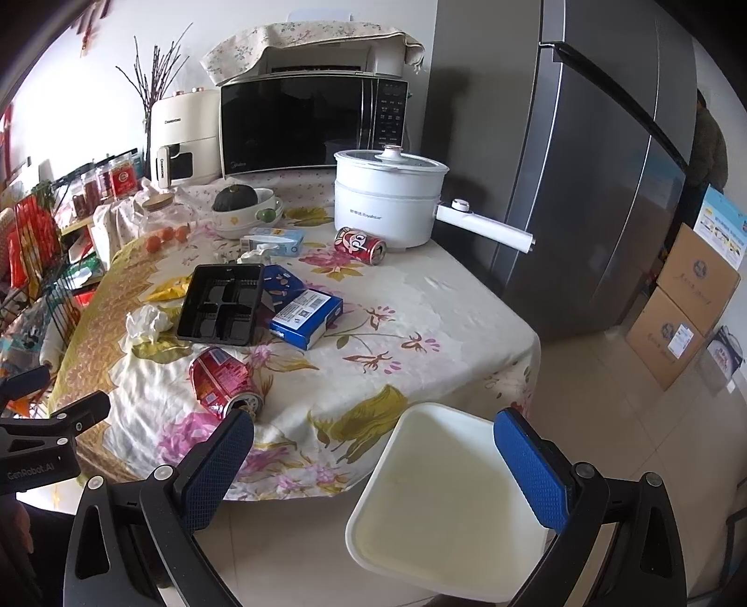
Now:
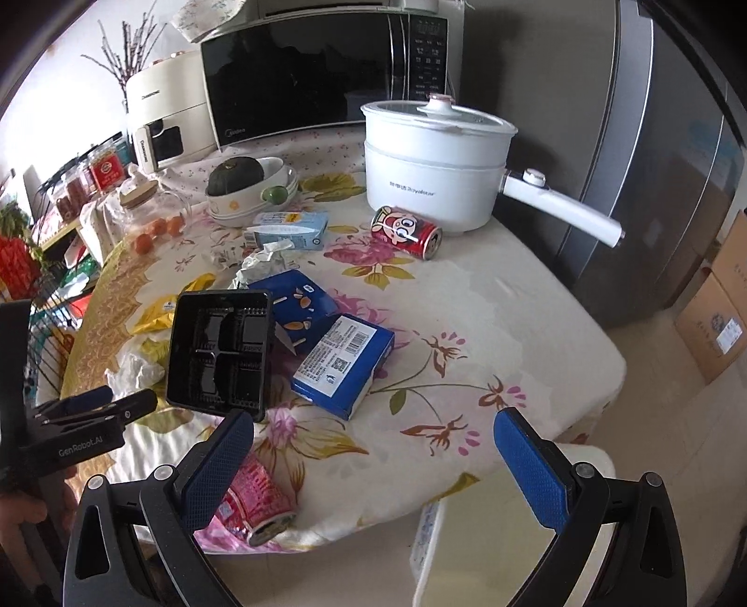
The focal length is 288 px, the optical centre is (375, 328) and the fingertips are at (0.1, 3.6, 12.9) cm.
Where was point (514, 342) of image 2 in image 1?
[434, 314]
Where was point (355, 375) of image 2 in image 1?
[313, 320]
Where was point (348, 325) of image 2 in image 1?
[311, 294]
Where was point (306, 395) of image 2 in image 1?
[279, 330]
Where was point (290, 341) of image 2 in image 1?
[271, 302]
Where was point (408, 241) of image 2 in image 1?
[360, 250]
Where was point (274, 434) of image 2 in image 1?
[253, 360]
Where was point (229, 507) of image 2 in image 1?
[214, 396]
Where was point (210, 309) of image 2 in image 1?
[216, 280]
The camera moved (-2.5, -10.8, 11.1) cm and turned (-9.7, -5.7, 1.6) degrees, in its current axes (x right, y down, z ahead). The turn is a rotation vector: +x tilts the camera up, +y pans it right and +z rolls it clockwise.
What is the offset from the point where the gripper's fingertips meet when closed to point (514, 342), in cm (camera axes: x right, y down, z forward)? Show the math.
In image 1: (434, 314)
Lens distortion: small
With the camera's turn undone = (434, 314) rotated by (9.7, 5.7, -1.6) degrees = (465, 261)
Parallax in y = 261 − 342 = -81 px
Pixels from centre = 261 − 328 = -67 px
Depth = (focal length × move down − pixels from centre × move ahead) / parallax = (288 × (-10.8) − (-67) × 11.1) / (-81) = (-3110.4 − (-743.7)) / (-81) = -2366.7 / (-81) = 29.2 cm
Right of the camera ≈ 15.3 cm
Down from the camera ≈ 1.5 cm
Offset = (right, down, depth) − fingertips = (15.3, 1.5, 29.2) − (0.1, 3.6, 12.9) = (15.2, -2.1, 16.3) cm
Is that point where the fingertips would close? no
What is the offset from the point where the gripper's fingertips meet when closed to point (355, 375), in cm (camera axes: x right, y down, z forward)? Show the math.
In image 1: (313, 320)
Lens distortion: small
With the camera's turn undone = (313, 320) rotated by (9.7, 5.7, -1.6) degrees = (341, 272)
Parallax in y = 272 − 375 = -103 px
Pixels from centre = 272 − 328 = -56 px
Depth = (focal length × move down − pixels from centre × move ahead) / parallax = (288 × (-10.8) − (-56) × 11.1) / (-103) = (-3110.4 − (-621.6)) / (-103) = -2488.8 / (-103) = 24.2 cm
Right of the camera = (x − centre x) × depth / focal length = (355 − 375) × 24.2 / 288 = -1.7 cm
Down from the camera = (y − centre y) × depth / focal length = (375 − 328) × 24.2 / 288 = 3.9 cm
Offset = (right, down, depth) − fingertips = (-1.7, 3.9, 24.2) − (0.1, 3.6, 12.9) = (-1.8, 0.3, 11.3) cm
Is that point where the fingertips would close? no
